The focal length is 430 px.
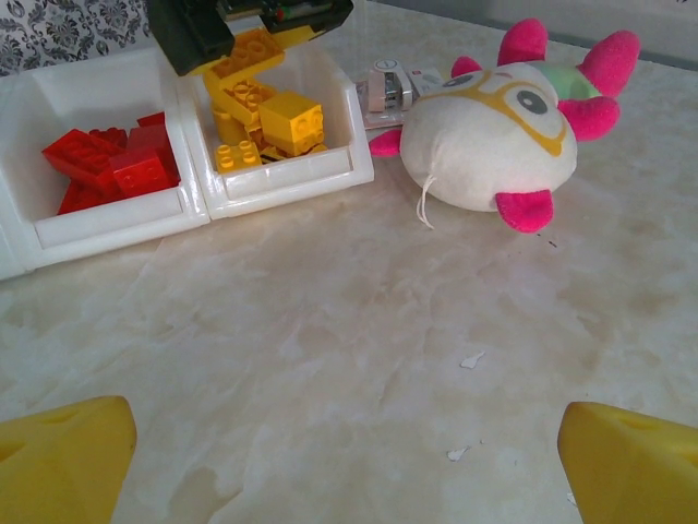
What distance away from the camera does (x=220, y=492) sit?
0.203m

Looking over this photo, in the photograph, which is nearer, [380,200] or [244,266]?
[244,266]

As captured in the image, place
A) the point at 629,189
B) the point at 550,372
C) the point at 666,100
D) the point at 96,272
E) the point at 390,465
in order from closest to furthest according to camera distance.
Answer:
the point at 390,465
the point at 550,372
the point at 96,272
the point at 629,189
the point at 666,100

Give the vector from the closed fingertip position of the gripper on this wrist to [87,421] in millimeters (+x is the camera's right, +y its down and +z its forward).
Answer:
(-48, -5, -15)

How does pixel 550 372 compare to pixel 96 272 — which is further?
pixel 96 272

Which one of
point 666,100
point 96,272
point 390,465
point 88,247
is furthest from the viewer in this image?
point 666,100

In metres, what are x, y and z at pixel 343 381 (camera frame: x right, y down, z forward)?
(0.001, 0.064, 0.237)

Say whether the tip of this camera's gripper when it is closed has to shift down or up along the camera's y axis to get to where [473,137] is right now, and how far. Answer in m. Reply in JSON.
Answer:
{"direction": "up", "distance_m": 0.114}

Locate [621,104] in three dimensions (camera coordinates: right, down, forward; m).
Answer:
(0.268, -0.155, 0.407)

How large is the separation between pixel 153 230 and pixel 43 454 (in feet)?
0.781

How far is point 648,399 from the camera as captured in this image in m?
0.220

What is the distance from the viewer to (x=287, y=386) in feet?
0.779

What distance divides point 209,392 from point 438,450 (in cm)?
12.6

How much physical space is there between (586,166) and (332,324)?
252 mm

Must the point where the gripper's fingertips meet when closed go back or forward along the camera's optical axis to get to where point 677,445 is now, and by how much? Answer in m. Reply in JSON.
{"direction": "back", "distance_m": 0.023}

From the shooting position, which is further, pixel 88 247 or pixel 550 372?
pixel 88 247

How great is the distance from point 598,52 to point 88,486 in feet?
1.321

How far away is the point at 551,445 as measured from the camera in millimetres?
207

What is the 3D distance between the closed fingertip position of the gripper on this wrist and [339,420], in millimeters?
138

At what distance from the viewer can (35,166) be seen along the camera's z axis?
303mm

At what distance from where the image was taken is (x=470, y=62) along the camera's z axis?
0.339 metres

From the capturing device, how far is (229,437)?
0.724 feet

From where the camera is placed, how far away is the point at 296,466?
0.686 ft

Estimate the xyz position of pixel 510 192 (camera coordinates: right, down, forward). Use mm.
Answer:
(107, -46, 272)

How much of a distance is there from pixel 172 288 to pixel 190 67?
14.1cm

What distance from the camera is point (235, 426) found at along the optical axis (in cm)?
22.5

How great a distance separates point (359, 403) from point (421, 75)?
33.9 cm
